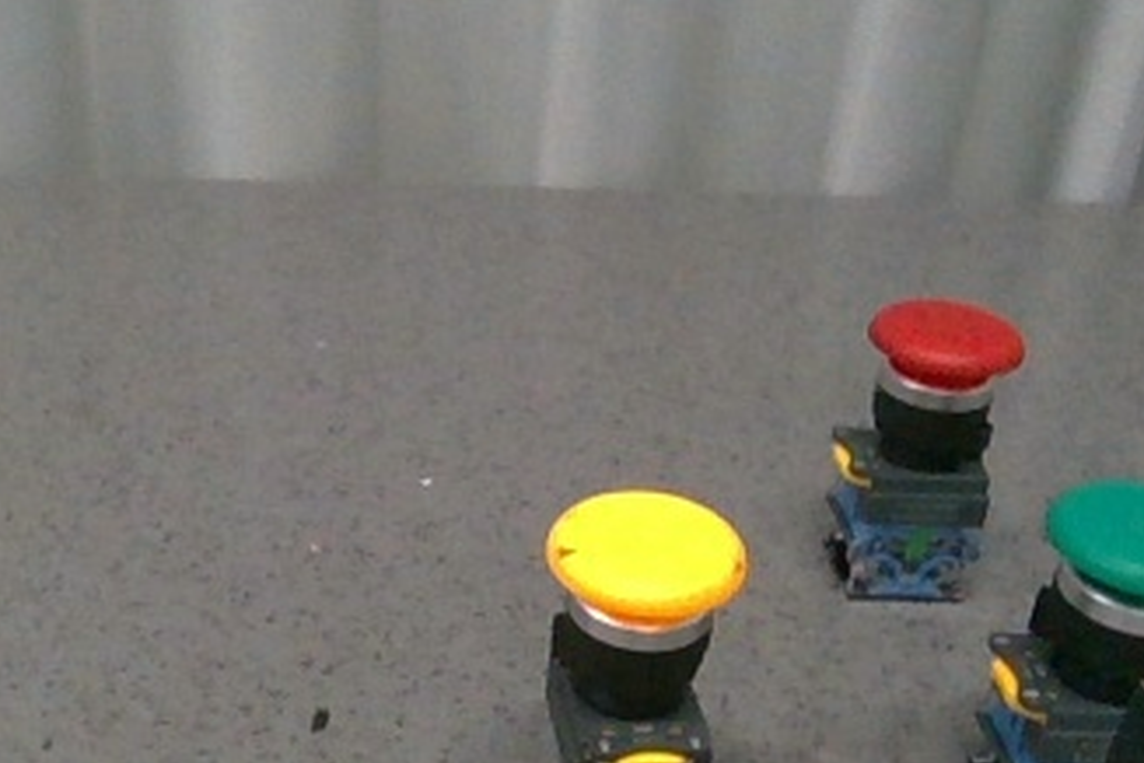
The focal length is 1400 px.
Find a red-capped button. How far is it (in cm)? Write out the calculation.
Pixel: (942, 341)
Edges: (876, 344), (1023, 344)
Size in the image = 1023 - 876 = 147 px
Real size: about 3.6 cm
Distance = focal length * real size / size in the image = 1400 * 3.6 / 147 = 34.3 cm
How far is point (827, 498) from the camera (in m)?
0.432
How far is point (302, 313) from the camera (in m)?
0.546
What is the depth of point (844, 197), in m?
0.678
